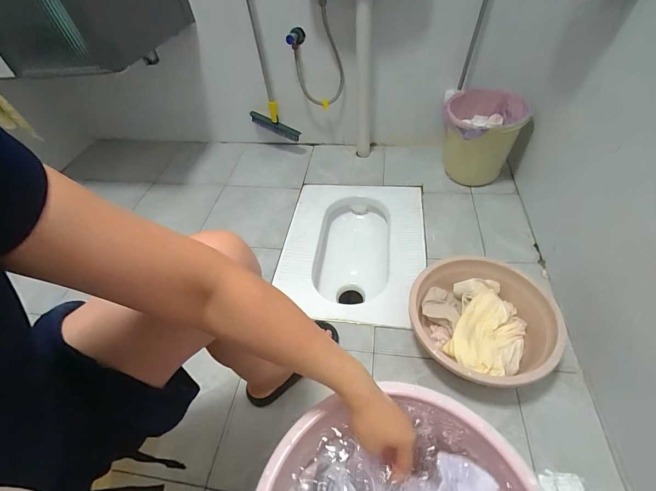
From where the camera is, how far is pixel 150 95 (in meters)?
1.353

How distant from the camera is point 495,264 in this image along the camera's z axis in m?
0.795

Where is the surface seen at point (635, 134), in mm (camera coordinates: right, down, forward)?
(794, -287, 824)

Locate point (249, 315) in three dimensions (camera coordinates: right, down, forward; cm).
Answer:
(-7.4, 6.6, 30.0)

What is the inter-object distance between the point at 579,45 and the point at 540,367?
1.003m

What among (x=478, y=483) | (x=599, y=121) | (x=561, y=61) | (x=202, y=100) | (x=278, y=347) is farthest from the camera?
(x=202, y=100)

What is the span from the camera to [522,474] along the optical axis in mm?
353

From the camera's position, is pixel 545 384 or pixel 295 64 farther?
pixel 295 64

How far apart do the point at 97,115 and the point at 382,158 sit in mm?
1287

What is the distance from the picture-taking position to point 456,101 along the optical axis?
1.124 m

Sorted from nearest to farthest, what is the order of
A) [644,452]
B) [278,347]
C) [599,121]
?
[278,347] → [644,452] → [599,121]

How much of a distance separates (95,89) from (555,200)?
1822 millimetres

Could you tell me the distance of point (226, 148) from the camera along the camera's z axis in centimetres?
146.7

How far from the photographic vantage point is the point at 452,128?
1.071m

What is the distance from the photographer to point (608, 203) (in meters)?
0.960

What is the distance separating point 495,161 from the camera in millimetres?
1070

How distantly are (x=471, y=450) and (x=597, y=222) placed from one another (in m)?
0.971

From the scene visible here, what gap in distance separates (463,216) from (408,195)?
0.709ft

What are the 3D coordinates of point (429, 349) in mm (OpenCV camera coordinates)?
(213, 217, 668)

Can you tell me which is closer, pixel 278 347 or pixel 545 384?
pixel 278 347

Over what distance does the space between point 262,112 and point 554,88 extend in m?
1.084

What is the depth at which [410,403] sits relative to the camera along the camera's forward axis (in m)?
0.417

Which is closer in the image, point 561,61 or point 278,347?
point 278,347
